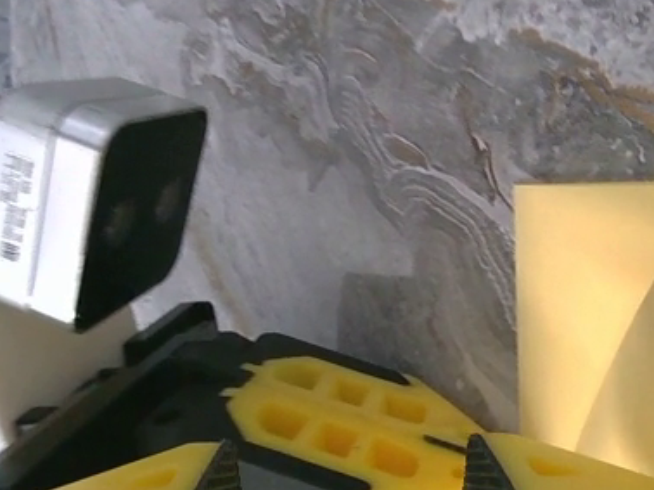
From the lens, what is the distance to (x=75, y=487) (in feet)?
0.25

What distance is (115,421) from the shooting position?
0.14 meters

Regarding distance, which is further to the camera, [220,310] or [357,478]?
[220,310]

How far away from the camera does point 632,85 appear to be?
4.58 inches

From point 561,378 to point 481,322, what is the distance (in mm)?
23

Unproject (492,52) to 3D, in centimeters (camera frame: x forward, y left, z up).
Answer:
(14.0, -3.5, 4.1)

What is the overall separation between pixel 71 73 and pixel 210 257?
18.4cm

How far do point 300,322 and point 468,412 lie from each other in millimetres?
71

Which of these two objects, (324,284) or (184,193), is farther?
(324,284)

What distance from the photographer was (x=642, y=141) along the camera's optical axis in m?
0.12

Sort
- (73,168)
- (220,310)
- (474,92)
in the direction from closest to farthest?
(73,168) < (474,92) < (220,310)

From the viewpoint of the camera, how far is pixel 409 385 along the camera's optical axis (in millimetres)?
162

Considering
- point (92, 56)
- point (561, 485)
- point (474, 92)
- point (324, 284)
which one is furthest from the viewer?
point (92, 56)

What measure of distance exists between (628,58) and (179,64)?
190 mm

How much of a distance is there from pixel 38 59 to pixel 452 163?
1.207ft

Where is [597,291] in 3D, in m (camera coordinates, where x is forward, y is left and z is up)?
(0.125, -0.051, -0.009)

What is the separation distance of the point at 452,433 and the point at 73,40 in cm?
32.2

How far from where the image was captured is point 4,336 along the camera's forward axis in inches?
5.47

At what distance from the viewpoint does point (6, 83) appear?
0.57 metres

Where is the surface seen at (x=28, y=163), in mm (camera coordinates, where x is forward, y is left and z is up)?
(121, 53, 15)

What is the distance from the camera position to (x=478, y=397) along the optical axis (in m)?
0.16

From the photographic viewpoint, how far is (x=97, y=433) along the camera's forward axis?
0.13 metres

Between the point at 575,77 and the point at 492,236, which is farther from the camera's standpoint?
the point at 492,236
